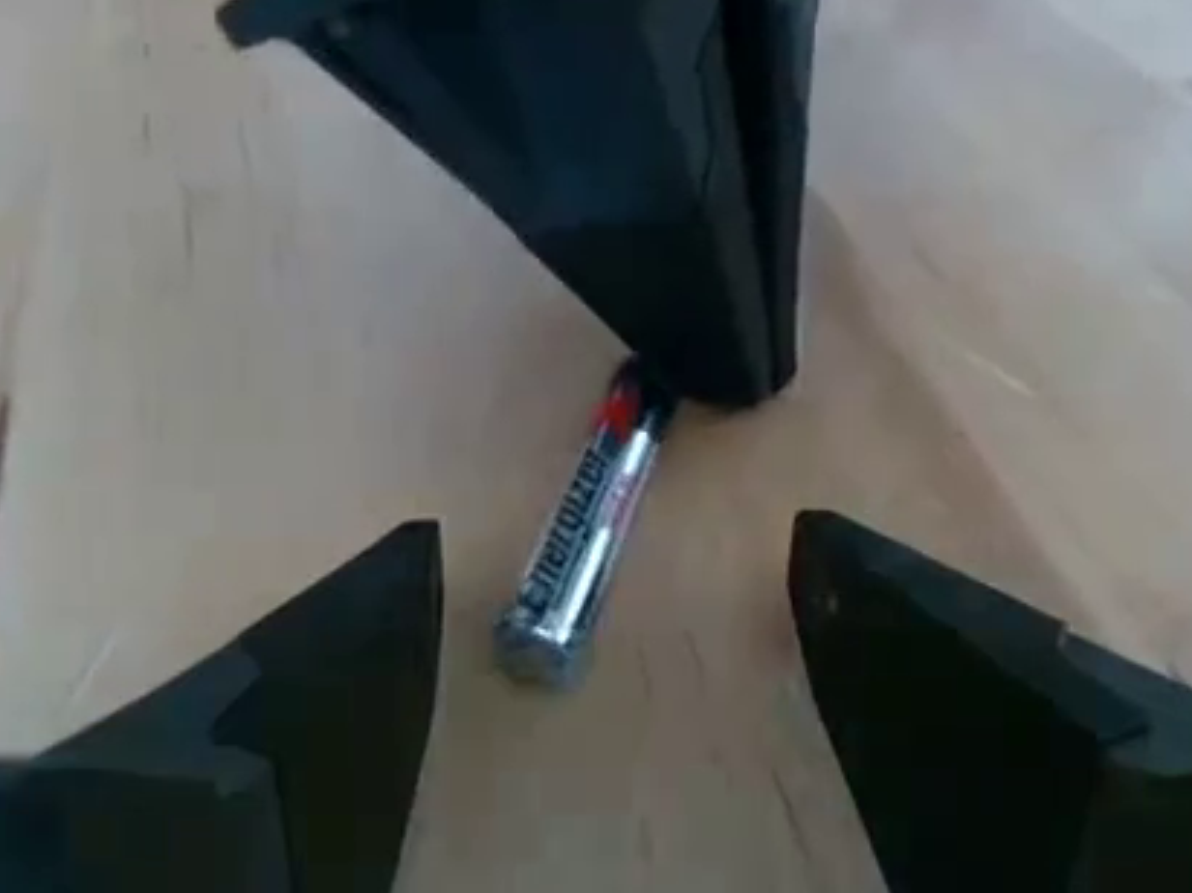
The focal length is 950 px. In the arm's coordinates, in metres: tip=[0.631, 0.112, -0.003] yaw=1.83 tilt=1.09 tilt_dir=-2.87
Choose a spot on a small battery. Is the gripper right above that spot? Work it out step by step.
Small battery: at (578, 552)
Where the gripper would land: (622, 608)
Offset right in the image ~ -0.005 m
Offset up in the image ~ 0.005 m
Image right, in the arm's axes = (cos(yaw), sin(yaw)) = (cos(1.83), sin(1.83)) = (-0.256, 0.967)
Image up, in the arm's axes = (-sin(yaw), cos(yaw)) = (-0.967, -0.256)
Move = offset right * image right + offset up * image up = -0.005 * (-0.256, 0.967) + 0.005 * (-0.967, -0.256) = (-0.004, -0.006) m
Target = tip + move = (0.631, 0.112) + (-0.004, -0.006) = (0.627, 0.106) m
Length of the move = sqrt((-0.004)**2 + (-0.006)**2) = 0.007 m
Lined up (within 0.02 m)? 0.007 < 0.02, so yes
